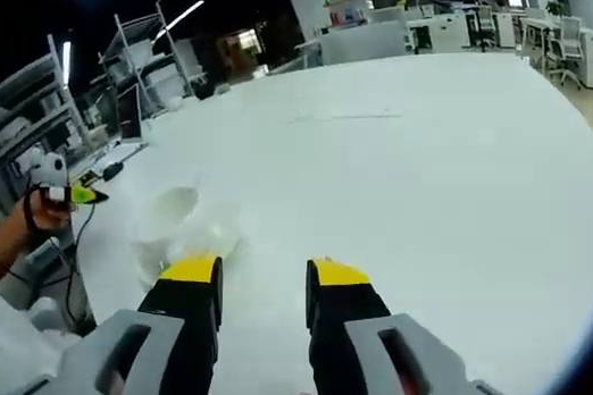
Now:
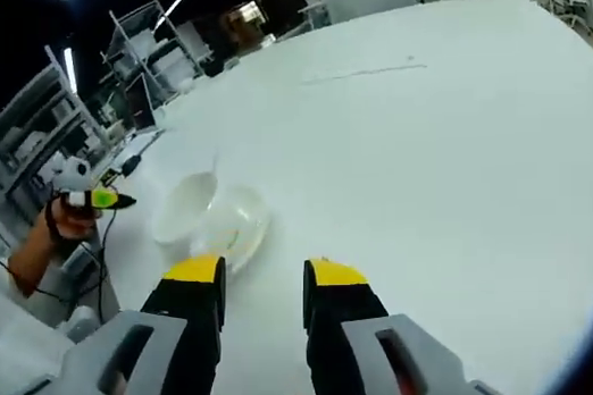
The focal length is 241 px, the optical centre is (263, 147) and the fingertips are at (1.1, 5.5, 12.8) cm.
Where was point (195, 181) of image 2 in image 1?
[177, 193]
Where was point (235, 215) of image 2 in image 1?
[208, 233]
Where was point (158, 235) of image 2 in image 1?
[137, 235]
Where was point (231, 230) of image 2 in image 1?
[200, 247]
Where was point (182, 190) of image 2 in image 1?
[163, 199]
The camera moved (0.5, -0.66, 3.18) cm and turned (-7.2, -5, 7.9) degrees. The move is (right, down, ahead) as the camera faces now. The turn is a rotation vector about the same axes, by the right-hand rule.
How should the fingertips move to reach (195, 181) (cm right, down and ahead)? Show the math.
In image 1: (177, 193)
Lens distortion: too large to triangulate
Depth ≈ 28.5 cm
Right of the camera ≈ -8.3 cm
Down from the camera ≈ 4.2 cm
From the fingertips = (right, down, depth) - fingertips = (-8.3, 4.2, 28.5) - (1.1, 5.5, 12.8) = (-9.4, -1.3, 15.7) cm
Would closing now pinch that exact spot? no
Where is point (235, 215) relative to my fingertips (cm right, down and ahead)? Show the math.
In image 1: (208, 233)
Lens distortion: too large to triangulate
Depth ≈ 28.0 cm
Right of the camera ≈ -3.4 cm
Down from the camera ≈ 8.2 cm
From the fingertips = (right, down, depth) - fingertips = (-3.4, 8.2, 28.0) - (1.1, 5.5, 12.8) = (-4.5, 2.7, 15.2) cm
Would closing now pinch that exact spot? no
